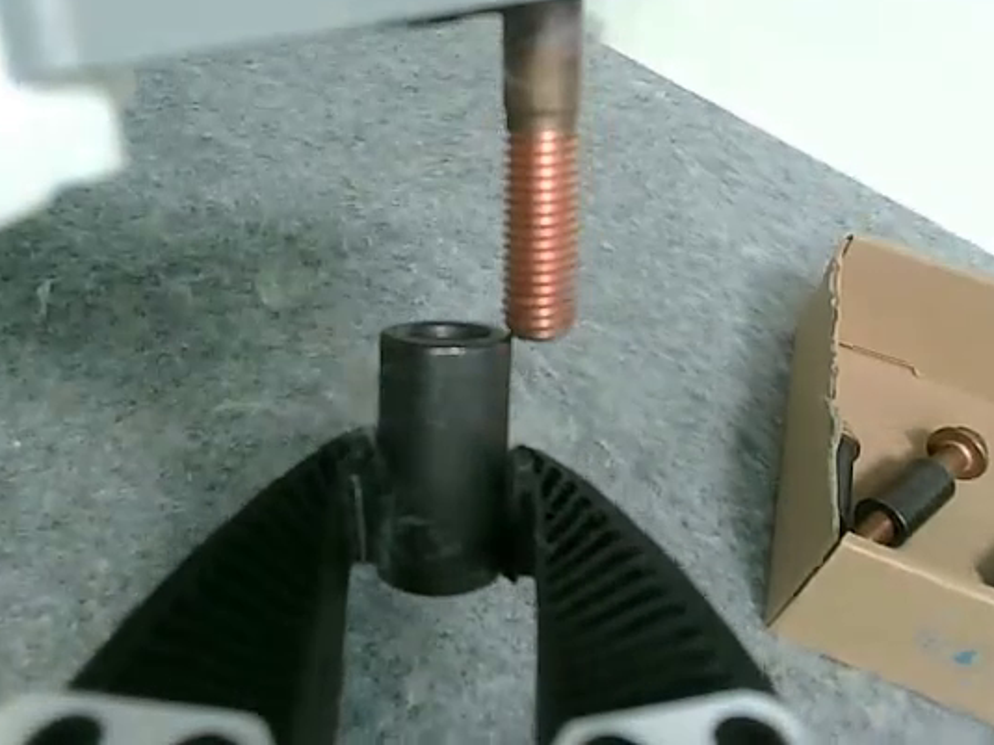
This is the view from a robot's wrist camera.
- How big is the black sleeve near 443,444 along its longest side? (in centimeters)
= 3.7
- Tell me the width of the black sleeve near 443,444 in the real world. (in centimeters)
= 1.8
